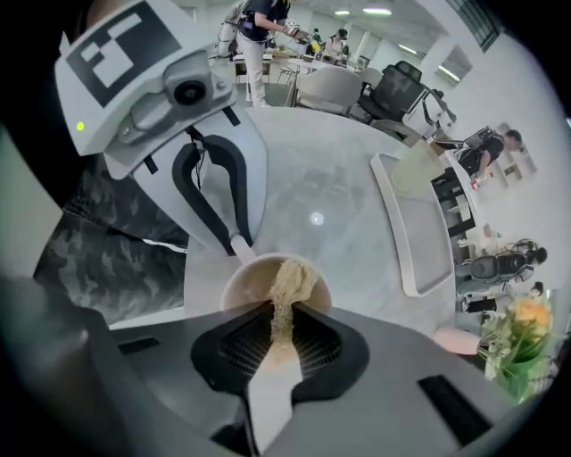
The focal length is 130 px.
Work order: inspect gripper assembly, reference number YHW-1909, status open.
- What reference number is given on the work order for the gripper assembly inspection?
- YHW-1909
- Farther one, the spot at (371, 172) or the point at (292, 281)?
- the spot at (371, 172)
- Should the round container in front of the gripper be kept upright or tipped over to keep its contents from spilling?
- Upright
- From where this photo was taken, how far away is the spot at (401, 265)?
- 7.9 inches
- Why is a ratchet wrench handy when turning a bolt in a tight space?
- It can keep tightening or loosening the bolt without being lifted off and repositioned after each swing.
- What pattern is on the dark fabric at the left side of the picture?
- Camouflage
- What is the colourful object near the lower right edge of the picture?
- It is a bunch of flowers with green leaves.
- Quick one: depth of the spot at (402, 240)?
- 7.9 inches
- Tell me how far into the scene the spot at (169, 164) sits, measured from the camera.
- 2.7 inches
